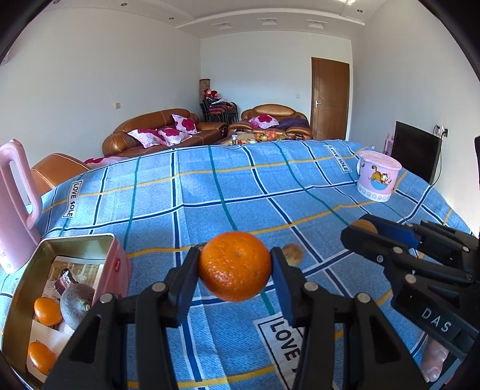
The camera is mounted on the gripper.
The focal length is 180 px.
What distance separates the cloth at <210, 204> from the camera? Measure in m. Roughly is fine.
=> The depth is 0.28 meters.
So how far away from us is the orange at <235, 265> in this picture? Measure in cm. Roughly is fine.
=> The orange at <235, 265> sits about 10 centimeters away.
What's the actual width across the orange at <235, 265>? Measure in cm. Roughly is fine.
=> It's about 4 centimeters across.
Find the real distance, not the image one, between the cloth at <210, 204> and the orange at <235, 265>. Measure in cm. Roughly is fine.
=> I'd say 19 centimeters.
